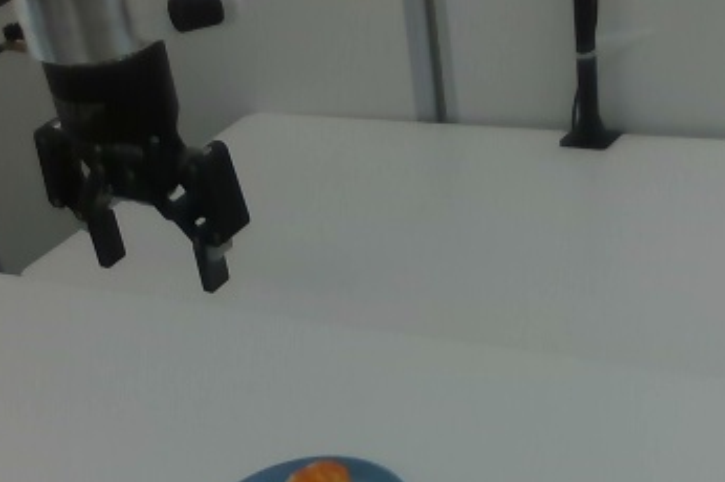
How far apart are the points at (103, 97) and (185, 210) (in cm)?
9.0
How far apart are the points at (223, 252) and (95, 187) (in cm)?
9.4
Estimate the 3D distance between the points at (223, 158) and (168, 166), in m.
0.035
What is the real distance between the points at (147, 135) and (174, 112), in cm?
2.7
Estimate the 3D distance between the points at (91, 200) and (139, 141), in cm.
7.1
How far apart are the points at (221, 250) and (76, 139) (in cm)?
11.6
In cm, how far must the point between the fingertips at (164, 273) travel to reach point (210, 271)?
5.2
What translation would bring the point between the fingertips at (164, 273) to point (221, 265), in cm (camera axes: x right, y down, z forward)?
4.5, -0.2, -3.9
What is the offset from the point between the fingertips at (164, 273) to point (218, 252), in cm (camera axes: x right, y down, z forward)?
4.4, -1.0, -4.0
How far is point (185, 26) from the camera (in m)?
0.756
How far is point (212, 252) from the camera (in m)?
0.833
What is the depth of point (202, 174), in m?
0.787
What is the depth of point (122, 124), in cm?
77.4
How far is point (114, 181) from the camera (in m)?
0.832
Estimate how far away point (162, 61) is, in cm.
78.0
